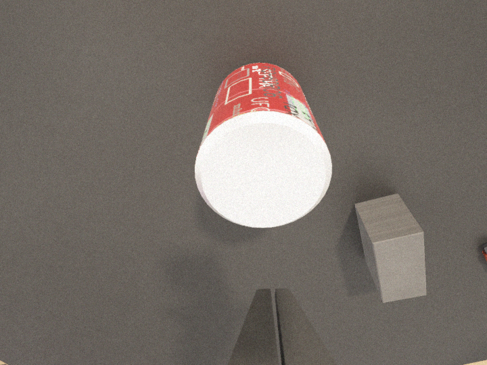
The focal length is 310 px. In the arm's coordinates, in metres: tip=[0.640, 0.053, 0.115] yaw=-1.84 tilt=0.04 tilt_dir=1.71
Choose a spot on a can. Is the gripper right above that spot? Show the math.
Can: at (262, 150)
Going straight down, the gripper lands at: (265, 176)
Offset right in the image: about -0.002 m
Offset up in the image: about 0.015 m
Image right, in the arm's axes = (cos(yaw), sin(yaw)) = (cos(-1.84), sin(-1.84)) = (-0.266, -0.964)
Image up, in the arm's axes = (-sin(yaw), cos(yaw)) = (0.964, -0.266)
Move = offset right * image right + offset up * image up = -0.002 * (-0.266, -0.964) + 0.015 * (0.964, -0.266) = (0.015, -0.002) m
New position = tip + move = (0.640, 0.053) + (0.015, -0.002) = (0.655, 0.051) m
Distance to move = sqrt(0.015^2 + (-0.002)^2) = 0.015 m
Lined up (within 0.02 m)? 0.015 < 0.02, so yes
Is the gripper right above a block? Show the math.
Block: at (392, 247)
Going straight down, the gripper lands at: (265, 176)
Offset right in the image: about 0.115 m
Offset up in the image: about -0.104 m
Image right, in the arm's axes = (cos(yaw), sin(yaw)) = (cos(-1.84), sin(-1.84)) = (-0.266, -0.964)
Image up, in the arm's axes = (-sin(yaw), cos(yaw)) = (0.964, -0.266)
Move = offset right * image right + offset up * image up = 0.115 * (-0.266, -0.964) + (-0.104) * (0.964, -0.266) = (-0.131, -0.083) m
New position = tip + move = (0.640, 0.053) + (-0.131, -0.083) = (0.509, -0.030) m
Distance to move = sqrt((-0.131)^2 + (-0.083)^2) = 0.155 m
Lined up (within 0.02 m)? 0.155 >= 0.02, so no
